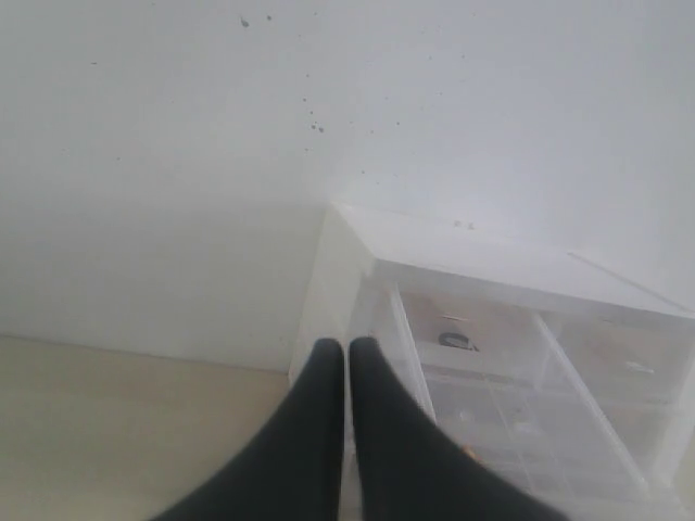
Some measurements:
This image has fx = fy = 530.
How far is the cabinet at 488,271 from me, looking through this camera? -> Somewhere near 45.5 centimeters.
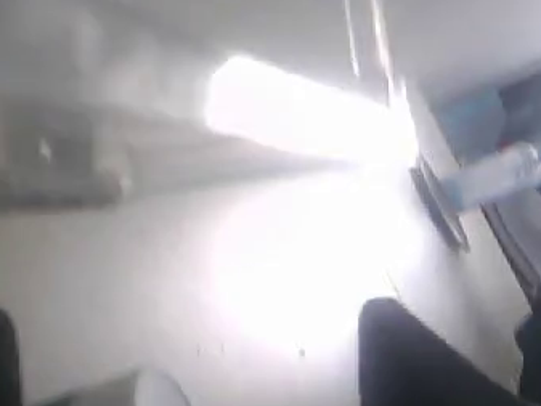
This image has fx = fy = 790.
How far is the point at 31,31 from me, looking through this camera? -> Somewhere near 37.8 centimeters.
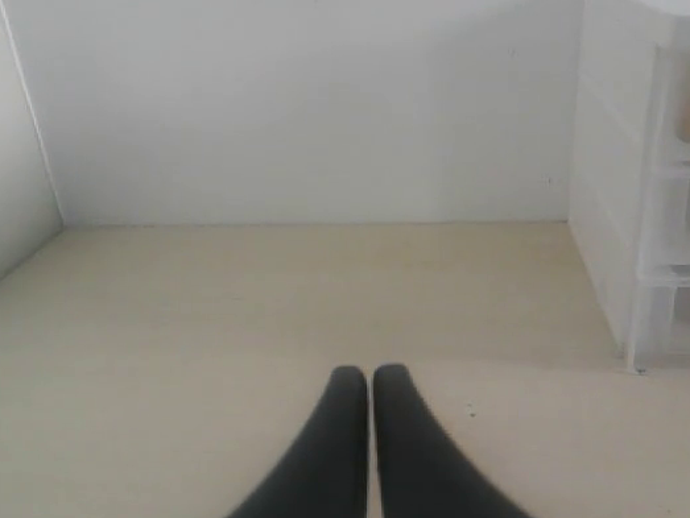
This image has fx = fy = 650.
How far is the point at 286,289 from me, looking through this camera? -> Somewhere near 59.3 centimeters.
